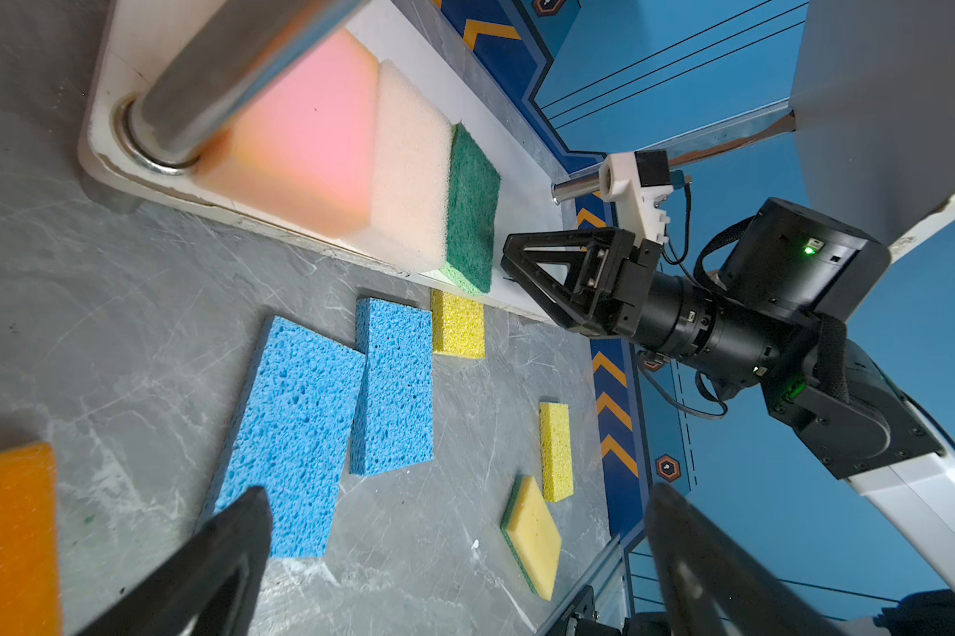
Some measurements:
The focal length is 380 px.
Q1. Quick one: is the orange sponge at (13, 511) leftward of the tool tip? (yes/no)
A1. Yes

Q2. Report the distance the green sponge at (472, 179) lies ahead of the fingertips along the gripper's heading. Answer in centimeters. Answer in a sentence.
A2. The gripper's remaining advance to be level with the green sponge at (472, 179) is 26.1 cm.

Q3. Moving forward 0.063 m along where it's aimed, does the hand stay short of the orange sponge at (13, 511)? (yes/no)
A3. No

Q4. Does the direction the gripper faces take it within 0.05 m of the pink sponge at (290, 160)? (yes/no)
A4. No

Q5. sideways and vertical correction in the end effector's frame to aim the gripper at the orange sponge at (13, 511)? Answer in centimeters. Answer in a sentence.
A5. In the tool frame, pointing the fingers straight at the orange sponge at (13, 511) calls for a shift of 15.8 cm left and 4.0 cm down.

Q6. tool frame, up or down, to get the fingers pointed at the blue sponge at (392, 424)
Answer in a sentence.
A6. In the gripper frame, pointing straight at the blue sponge at (392, 424) requires the gripper to move down.

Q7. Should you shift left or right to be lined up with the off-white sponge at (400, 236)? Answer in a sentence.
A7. From the hand's current position, the off-white sponge at (400, 236) is to the left.

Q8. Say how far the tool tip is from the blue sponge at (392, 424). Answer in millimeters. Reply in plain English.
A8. Straight-line range from the fingertips to the blue sponge at (392, 424): 214 mm.

